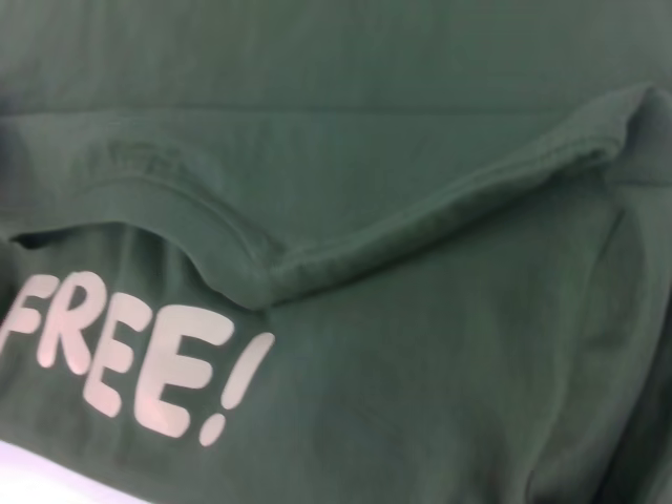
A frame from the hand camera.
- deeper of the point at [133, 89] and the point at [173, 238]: The point at [133, 89].
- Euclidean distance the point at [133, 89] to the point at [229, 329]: 18 centimeters.
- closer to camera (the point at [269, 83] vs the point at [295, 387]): The point at [295, 387].
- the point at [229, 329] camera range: 28 centimeters.
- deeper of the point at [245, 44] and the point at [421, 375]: The point at [245, 44].
